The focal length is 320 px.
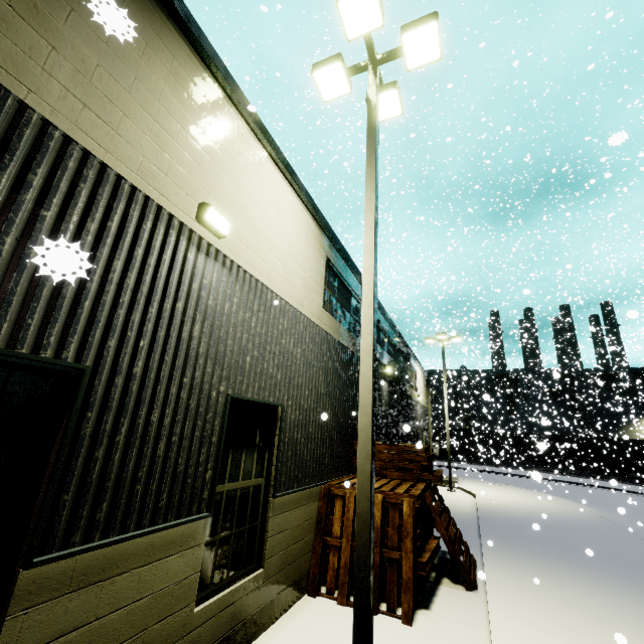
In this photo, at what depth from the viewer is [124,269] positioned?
3.31 m

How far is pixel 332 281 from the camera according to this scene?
913cm

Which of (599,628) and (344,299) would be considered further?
(344,299)

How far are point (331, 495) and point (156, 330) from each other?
5.55 metres

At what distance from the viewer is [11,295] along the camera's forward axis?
8.08 ft

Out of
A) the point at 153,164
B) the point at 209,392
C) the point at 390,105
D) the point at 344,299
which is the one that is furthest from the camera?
the point at 344,299

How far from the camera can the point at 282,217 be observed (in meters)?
6.43

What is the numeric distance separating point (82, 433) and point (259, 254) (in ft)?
11.9

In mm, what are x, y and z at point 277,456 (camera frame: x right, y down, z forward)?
(-780, 2339, 5605)

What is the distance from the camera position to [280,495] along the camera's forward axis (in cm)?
555

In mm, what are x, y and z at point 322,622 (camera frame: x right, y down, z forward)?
(8, 4966, 5324)

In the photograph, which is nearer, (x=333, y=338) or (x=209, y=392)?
(x=209, y=392)

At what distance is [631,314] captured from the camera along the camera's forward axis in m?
3.91

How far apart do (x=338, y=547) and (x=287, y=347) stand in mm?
4206

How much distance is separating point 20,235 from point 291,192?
5.10 meters

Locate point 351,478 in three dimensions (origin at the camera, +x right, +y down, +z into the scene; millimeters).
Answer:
(763, 4020, 8273)

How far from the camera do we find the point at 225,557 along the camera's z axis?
4.54m

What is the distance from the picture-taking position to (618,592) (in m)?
6.69

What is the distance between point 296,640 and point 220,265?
570 centimetres

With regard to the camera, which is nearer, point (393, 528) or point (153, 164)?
point (153, 164)

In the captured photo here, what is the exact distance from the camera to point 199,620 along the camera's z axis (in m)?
3.87

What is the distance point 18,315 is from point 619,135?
4.83 metres

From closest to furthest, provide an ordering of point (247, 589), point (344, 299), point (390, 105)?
1. point (247, 589)
2. point (390, 105)
3. point (344, 299)
